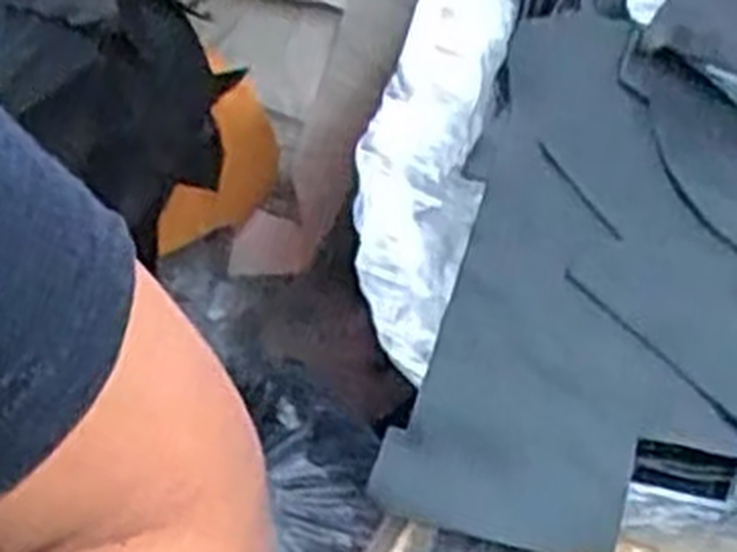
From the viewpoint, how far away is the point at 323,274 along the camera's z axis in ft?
4.271

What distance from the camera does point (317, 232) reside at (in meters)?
1.287

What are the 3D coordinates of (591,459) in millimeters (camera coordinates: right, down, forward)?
(71, 58, 400)

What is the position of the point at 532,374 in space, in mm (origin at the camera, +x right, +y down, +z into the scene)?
(53, 32, 407)

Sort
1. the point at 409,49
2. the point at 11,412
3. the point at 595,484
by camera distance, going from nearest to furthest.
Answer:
the point at 11,412 → the point at 595,484 → the point at 409,49

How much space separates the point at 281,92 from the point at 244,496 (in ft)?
3.211

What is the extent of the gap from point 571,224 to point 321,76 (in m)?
0.832

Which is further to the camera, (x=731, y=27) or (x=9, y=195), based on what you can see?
(x=731, y=27)

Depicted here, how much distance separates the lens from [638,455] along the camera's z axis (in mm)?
400

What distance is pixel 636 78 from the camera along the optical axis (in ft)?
1.403

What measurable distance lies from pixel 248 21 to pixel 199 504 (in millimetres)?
1008

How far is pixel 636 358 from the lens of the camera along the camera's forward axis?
0.406 metres

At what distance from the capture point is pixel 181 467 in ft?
0.933

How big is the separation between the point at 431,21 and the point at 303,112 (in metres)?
0.708

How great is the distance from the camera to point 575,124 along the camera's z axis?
0.430 meters

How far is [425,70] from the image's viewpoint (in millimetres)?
526

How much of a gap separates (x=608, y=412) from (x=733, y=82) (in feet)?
0.385

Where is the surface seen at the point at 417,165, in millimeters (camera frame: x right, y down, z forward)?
(19, -44, 498)

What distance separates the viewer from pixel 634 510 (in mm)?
396

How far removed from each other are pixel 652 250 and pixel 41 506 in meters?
0.227

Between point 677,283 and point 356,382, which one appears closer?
point 677,283

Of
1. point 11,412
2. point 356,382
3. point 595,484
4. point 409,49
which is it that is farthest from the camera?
point 356,382
